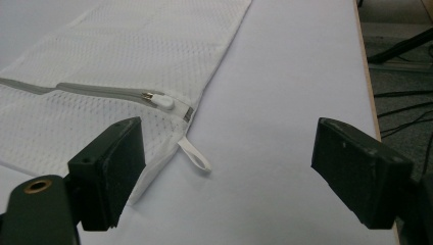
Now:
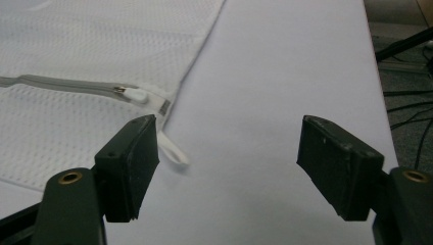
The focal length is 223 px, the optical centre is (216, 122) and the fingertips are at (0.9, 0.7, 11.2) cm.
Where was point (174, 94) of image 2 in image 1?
[197, 101]
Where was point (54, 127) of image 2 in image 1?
[86, 128]
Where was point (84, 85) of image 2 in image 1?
[114, 91]
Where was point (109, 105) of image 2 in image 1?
[137, 110]
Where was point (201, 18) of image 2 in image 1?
[224, 27]
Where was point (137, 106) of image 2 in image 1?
[163, 112]
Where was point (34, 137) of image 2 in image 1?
[68, 138]
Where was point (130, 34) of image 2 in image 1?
[157, 43]
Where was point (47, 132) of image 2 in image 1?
[80, 133]
